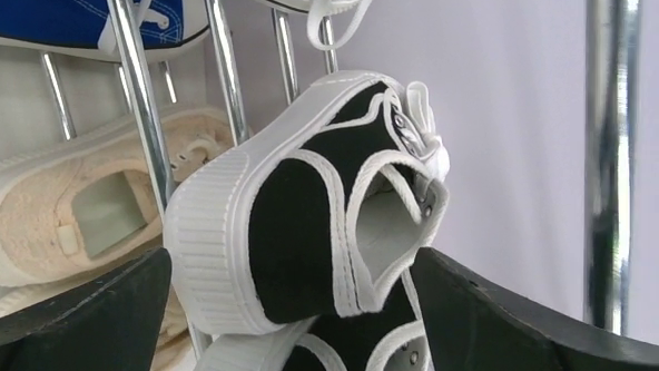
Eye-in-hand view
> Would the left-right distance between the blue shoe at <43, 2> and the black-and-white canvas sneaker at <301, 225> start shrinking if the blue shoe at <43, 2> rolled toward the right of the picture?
yes
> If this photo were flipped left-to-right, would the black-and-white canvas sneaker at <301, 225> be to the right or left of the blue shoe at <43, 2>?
left
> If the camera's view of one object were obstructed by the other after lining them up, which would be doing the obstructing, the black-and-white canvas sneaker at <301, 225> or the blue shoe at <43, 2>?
the black-and-white canvas sneaker
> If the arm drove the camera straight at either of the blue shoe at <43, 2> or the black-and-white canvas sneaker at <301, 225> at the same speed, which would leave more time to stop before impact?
the blue shoe
